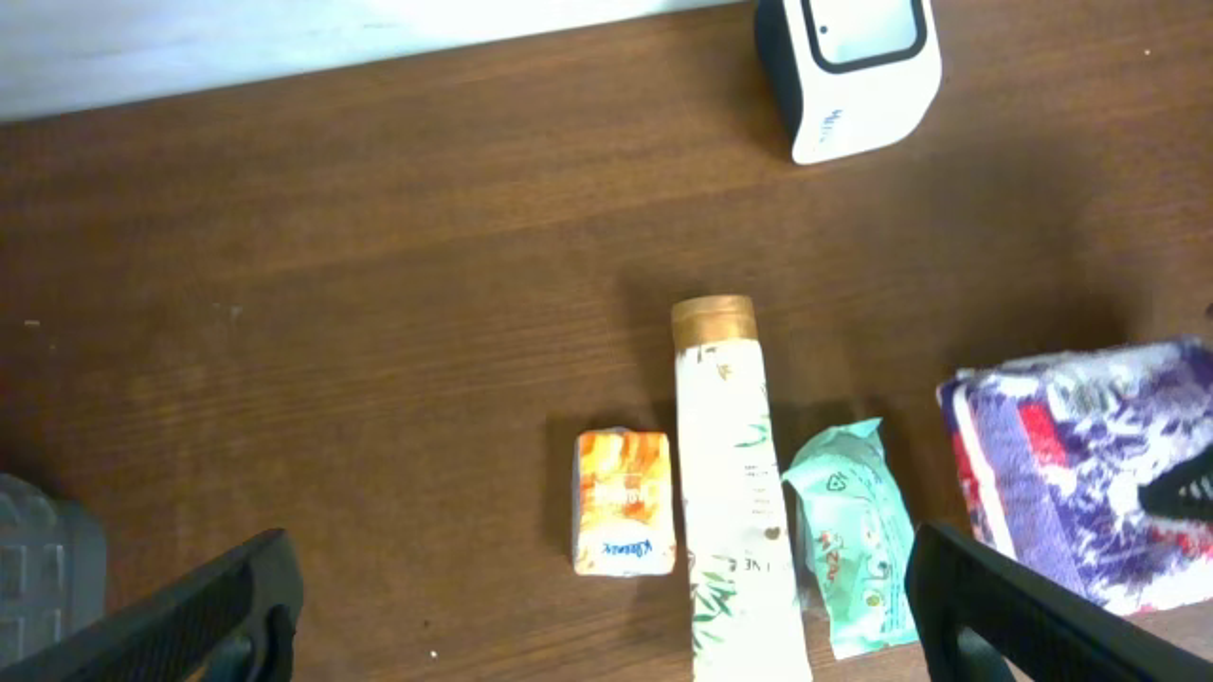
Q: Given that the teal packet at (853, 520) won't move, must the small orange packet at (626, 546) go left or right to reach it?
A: right
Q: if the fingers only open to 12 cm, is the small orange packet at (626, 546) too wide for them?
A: nope
